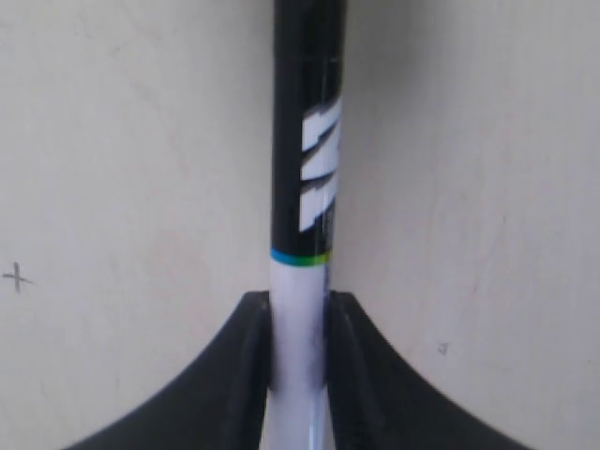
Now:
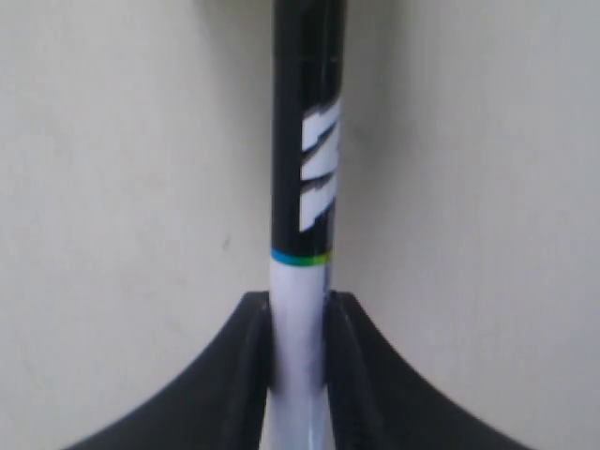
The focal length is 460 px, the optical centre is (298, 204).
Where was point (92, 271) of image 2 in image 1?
[29, 30]
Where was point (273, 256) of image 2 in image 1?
moved
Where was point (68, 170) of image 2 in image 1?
out of view
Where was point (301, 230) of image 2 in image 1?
moved
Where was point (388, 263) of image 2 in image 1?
[393, 28]
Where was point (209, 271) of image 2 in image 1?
[177, 34]
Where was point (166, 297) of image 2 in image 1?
[123, 70]
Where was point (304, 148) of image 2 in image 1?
moved
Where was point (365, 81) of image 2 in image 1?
out of view
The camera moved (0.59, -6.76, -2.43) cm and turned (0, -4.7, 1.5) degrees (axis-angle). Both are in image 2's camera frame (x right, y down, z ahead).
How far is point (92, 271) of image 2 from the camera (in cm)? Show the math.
Match in image 1: (29, 30)
Lens distortion: small
With the camera's turn undone = (29, 30) rotated by (0, 4.7, -1.5) degrees = (73, 44)
Parallax in y = 44 - 271 = -227 px
Pixels from centre = 44 - 204 = -160 px
Depth = (focal length * move down - pixels from centre * move ahead) / parallax = (460 * (-6.76) - (-160) * (-2.43)) / (-227) = (-3109.6 - 388.8) / (-227) = -3498.4 / (-227) = 15.4 cm
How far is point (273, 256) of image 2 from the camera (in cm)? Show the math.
Match in image 1: it moved, so can't triangulate
Depth by eye ~ 10.4 cm
